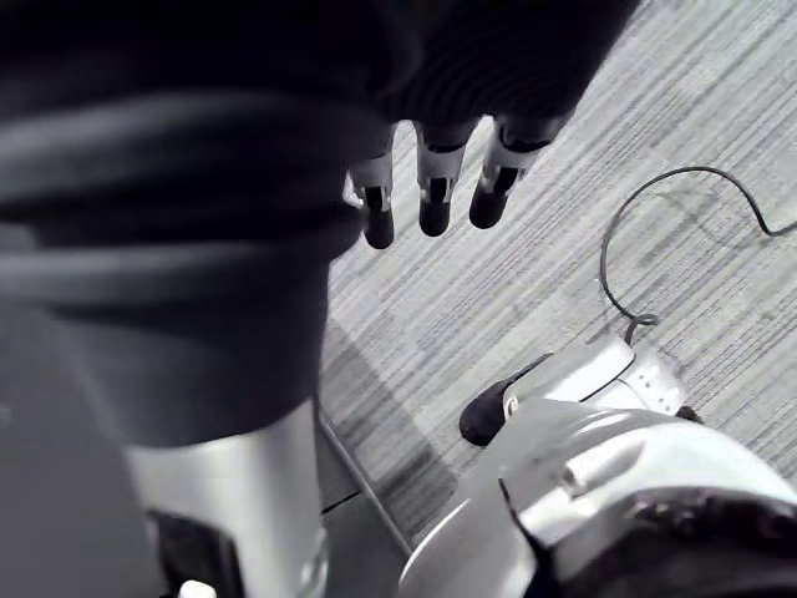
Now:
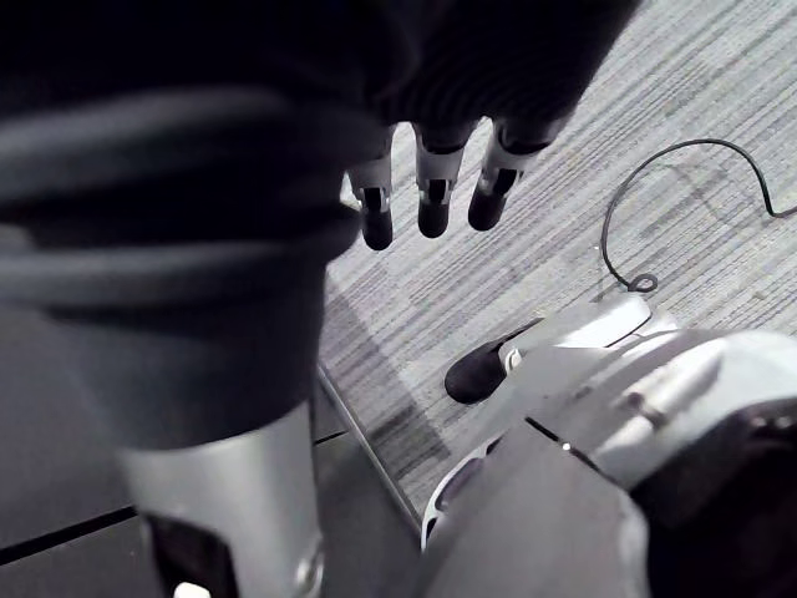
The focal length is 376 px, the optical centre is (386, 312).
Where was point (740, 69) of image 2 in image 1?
[720, 93]
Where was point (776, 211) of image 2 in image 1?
[773, 229]
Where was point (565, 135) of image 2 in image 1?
[553, 174]
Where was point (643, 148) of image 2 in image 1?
[631, 180]
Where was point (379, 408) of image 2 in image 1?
[396, 455]
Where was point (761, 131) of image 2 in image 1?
[749, 152]
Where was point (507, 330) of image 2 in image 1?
[516, 368]
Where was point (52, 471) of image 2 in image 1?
[80, 577]
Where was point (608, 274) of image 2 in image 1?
[610, 306]
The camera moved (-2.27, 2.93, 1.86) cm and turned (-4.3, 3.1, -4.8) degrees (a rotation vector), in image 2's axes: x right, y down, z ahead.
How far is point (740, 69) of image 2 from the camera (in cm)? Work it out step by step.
Same point in image 1: (720, 93)
Lens distortion: too large to triangulate
Depth ~ 52.6 cm
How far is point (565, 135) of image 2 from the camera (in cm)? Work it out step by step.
Same point in image 1: (553, 174)
Lens distortion: small
With the camera's turn undone = (553, 174) rotated by (4.3, -3.1, 4.8) degrees = (546, 159)
Disparity in y = 159 - 135 = 24 px
Pixels from centre = 159 - 312 = -153 px
Depth = (focal length * move down - pixels from centre * move ahead) / disparity = (376 * 2.93 - (-153) * 1.86) / 24 = (1101.68 - (-284.58)) / 24 = 1386.26 / 24 = 57.8 cm
